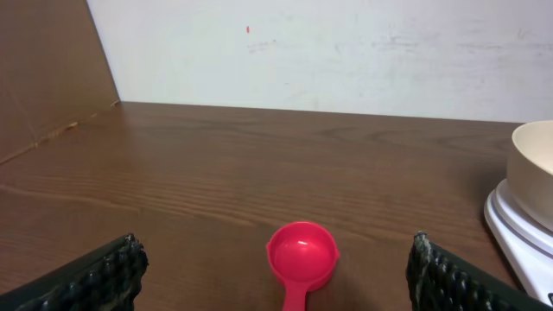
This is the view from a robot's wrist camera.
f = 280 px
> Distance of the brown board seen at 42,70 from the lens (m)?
0.519 metres
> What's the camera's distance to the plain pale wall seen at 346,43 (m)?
0.533 metres
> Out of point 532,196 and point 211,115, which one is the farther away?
point 211,115
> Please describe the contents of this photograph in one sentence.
A red spoon-like utensil lies on a dark brown wood-grain surface between two black gripper fingers, with a cream-coloured round container on a white object at the right and pale and brown panels behind.
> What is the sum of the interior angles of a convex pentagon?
The interior angles of a convex pentagon sum to 540 degrees.
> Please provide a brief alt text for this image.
Red scoop between black gripper fingers
